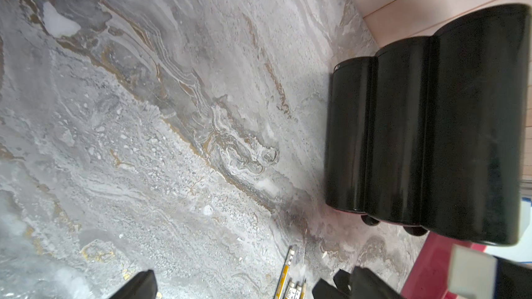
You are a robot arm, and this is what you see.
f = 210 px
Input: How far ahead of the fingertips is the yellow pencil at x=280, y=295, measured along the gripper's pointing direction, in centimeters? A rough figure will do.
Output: 11 cm
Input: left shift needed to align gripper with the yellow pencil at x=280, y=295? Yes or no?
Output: No
